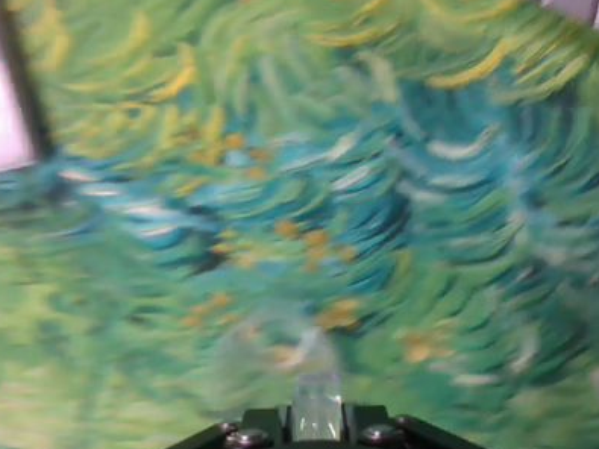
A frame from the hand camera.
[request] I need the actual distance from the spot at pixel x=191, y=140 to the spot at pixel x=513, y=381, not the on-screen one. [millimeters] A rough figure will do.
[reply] 280 millimeters
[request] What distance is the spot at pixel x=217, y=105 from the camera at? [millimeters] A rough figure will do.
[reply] 445 millimeters
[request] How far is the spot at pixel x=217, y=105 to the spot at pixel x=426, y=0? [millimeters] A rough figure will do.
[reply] 151 millimeters
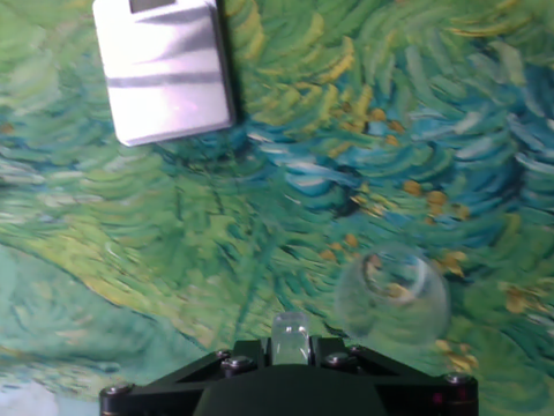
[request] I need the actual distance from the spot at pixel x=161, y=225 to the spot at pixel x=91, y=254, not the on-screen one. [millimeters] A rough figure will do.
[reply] 74 millimeters
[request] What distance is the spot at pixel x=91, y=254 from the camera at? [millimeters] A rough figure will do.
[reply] 490 millimeters
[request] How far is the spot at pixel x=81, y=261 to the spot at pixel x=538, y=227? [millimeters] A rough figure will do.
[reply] 399 millimeters
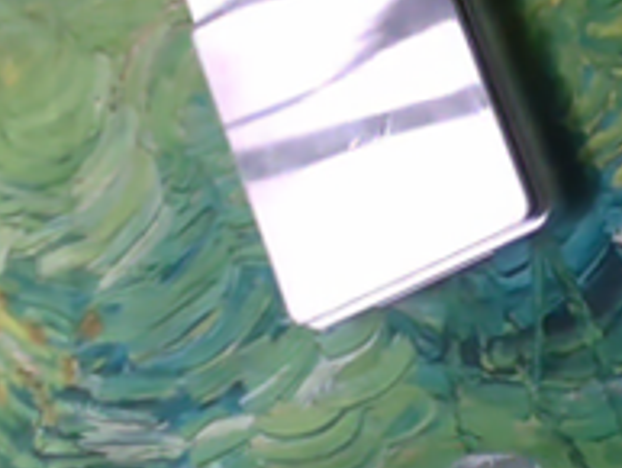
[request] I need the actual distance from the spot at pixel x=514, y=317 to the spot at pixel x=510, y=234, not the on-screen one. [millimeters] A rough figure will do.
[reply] 30 millimeters
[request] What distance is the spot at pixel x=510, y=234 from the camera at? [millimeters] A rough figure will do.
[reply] 389 millimeters
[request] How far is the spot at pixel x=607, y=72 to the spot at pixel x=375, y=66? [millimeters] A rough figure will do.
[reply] 70 millimeters
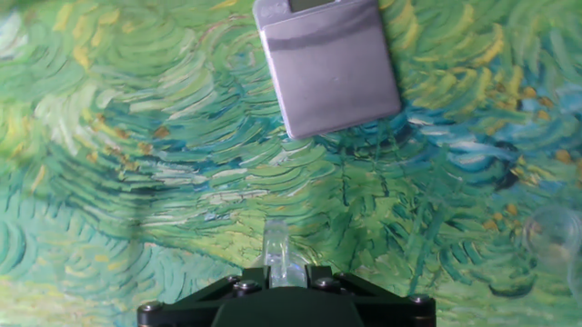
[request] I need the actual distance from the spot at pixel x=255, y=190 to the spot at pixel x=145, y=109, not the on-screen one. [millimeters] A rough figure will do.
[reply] 127 millimeters
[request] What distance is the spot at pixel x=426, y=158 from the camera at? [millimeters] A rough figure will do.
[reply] 384 millimeters
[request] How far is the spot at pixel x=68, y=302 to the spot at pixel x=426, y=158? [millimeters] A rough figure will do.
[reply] 373 millimeters
